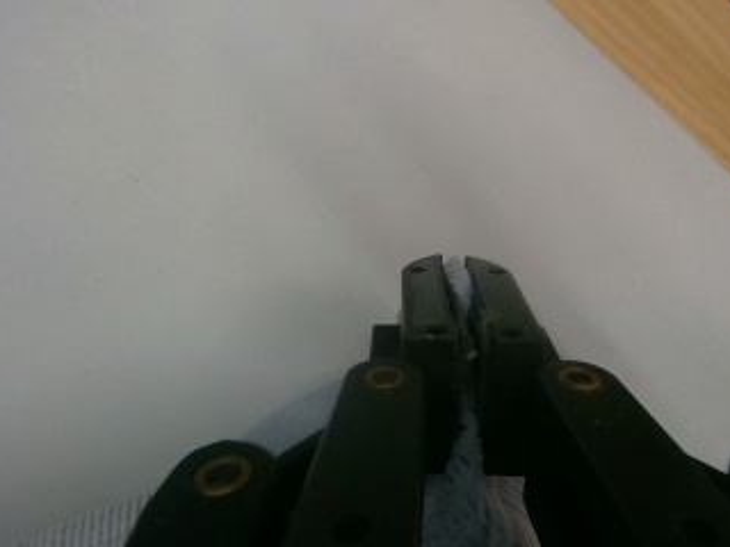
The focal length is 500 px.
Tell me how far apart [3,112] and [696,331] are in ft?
0.683

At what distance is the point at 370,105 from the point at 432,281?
0.079 m

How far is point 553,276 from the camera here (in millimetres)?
139

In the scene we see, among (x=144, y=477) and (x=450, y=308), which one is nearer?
(x=450, y=308)

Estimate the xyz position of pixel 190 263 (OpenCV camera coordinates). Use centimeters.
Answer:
(-4.6, -0.3, 13.6)

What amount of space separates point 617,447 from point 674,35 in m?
0.215

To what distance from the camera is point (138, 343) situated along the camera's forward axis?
0.128m

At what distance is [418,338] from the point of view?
0.258 ft

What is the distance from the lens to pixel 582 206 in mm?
148

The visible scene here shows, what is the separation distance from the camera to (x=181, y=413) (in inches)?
4.82

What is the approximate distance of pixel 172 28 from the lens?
16.2 centimetres

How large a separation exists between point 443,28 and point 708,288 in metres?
0.120

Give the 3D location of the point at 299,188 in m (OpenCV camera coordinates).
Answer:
(-0.018, -0.025, 0.145)

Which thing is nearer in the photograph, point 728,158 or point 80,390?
point 80,390

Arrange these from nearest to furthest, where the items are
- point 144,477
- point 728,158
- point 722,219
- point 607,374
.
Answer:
point 607,374, point 144,477, point 722,219, point 728,158

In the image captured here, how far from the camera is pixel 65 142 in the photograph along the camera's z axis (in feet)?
0.478

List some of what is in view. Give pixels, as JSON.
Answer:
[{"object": "garment", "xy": [459, 488]}]

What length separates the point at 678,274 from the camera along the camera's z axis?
0.465 feet
